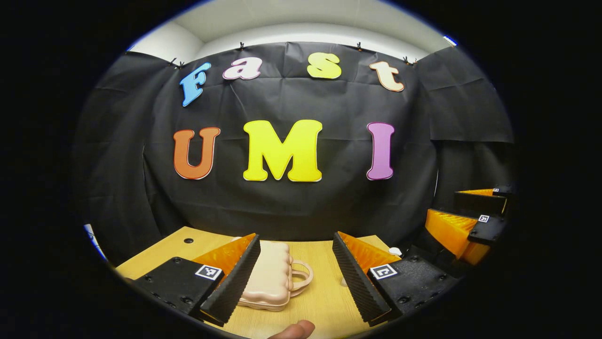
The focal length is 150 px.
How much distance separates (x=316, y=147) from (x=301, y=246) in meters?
0.508

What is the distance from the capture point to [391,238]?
2.109 feet

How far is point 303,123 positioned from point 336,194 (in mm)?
381

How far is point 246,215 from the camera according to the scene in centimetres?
64.1

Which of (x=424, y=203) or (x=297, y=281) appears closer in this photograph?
(x=297, y=281)

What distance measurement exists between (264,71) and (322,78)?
30.8 centimetres

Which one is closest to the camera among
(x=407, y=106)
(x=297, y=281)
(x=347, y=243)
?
(x=347, y=243)

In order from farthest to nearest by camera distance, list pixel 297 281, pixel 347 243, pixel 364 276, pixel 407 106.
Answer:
1. pixel 407 106
2. pixel 297 281
3. pixel 347 243
4. pixel 364 276

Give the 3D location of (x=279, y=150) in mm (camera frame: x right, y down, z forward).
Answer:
(-89, -100, 621)

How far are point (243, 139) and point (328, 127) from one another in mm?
382

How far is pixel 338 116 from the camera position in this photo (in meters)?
0.622

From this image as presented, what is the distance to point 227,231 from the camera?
65.1 centimetres

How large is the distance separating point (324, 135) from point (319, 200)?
321 millimetres

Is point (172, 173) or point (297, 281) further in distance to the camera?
point (172, 173)

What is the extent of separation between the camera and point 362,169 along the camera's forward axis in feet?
2.059

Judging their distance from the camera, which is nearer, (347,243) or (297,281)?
(347,243)

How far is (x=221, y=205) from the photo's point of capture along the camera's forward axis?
633 mm

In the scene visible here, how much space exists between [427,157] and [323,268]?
817 millimetres

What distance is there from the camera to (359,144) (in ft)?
2.046

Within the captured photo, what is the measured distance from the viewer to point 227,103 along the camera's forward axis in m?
0.616

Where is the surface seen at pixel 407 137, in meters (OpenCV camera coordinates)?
(0.556, -0.198, 0.614)

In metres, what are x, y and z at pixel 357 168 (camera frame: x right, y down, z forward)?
(0.252, -0.015, 0.626)

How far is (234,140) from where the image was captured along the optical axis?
2.044ft
